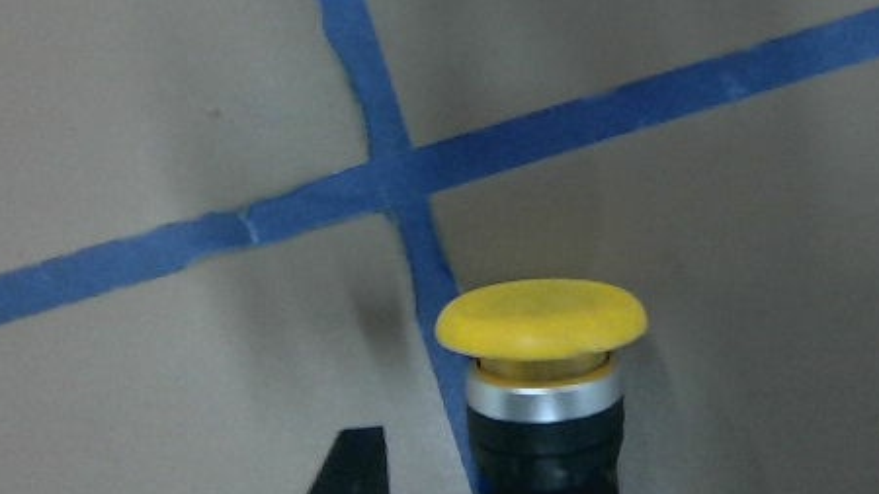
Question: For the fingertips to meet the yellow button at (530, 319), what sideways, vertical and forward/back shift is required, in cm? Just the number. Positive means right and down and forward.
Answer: [-1.9, -2.4, +0.1]

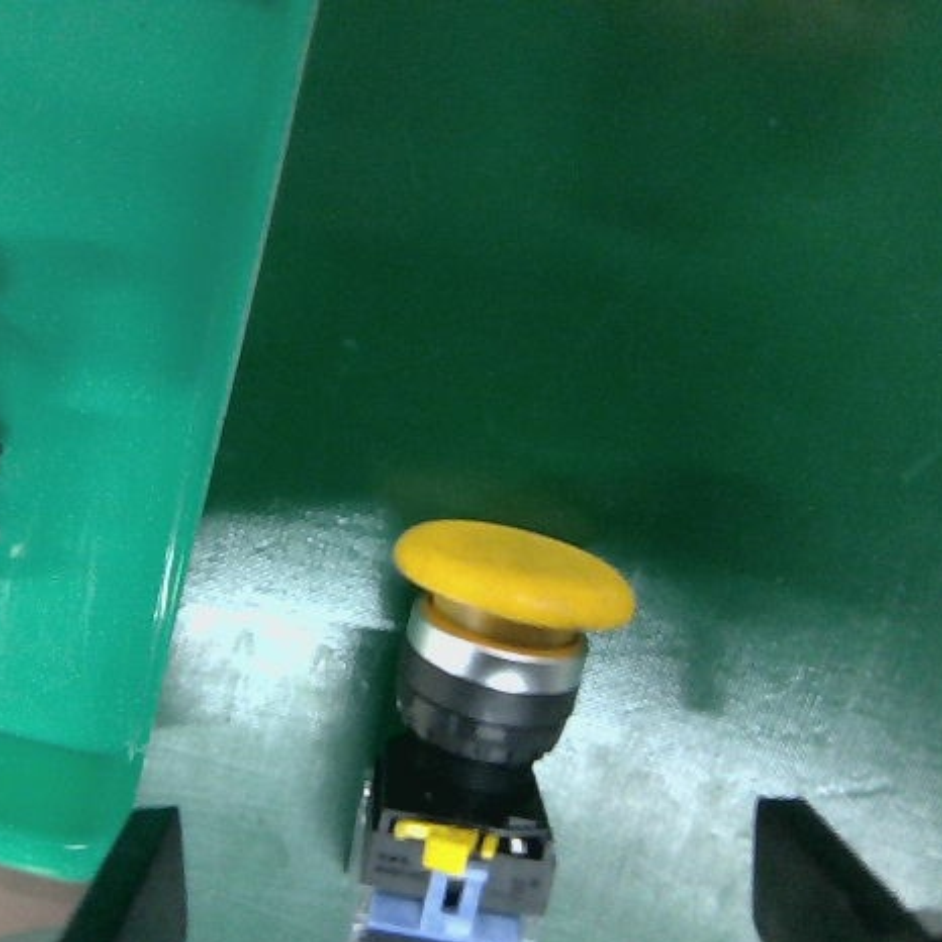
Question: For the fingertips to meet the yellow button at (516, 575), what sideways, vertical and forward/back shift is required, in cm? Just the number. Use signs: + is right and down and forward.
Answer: [+0.8, -4.5, -0.9]

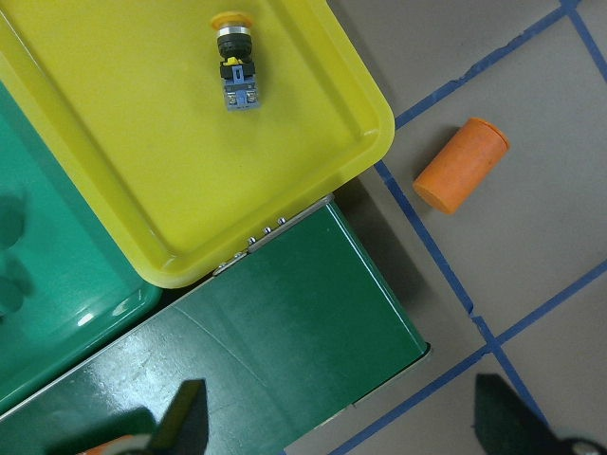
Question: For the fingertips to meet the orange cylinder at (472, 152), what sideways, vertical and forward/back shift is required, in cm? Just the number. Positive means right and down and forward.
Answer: [+13.4, -9.8, +23.9]

